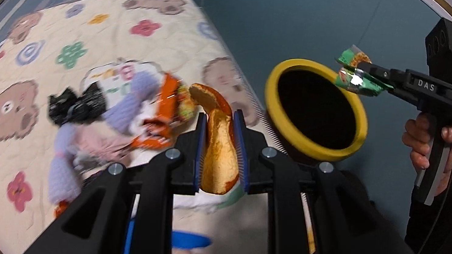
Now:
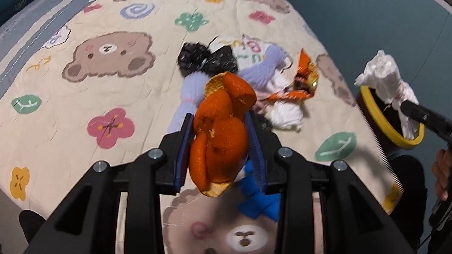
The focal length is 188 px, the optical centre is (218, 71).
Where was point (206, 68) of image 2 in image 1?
[73, 118]
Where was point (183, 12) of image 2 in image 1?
[65, 45]
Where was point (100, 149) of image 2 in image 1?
[17, 213]
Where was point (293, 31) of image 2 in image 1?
[181, 37]
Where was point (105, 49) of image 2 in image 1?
[6, 108]
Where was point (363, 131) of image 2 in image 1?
hidden
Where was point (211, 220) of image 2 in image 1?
out of view
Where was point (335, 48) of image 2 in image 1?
[255, 33]
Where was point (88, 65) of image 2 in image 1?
out of view
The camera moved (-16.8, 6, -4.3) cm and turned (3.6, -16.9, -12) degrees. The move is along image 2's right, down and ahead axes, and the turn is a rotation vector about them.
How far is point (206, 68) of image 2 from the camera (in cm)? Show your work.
Match in image 1: (73, 118)
Lens distortion: too large to triangulate
Estimated depth ≈ 36.1 cm
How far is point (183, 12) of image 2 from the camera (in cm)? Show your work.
Match in image 1: (65, 45)
Lens distortion: too large to triangulate
Estimated depth ≈ 54.4 cm
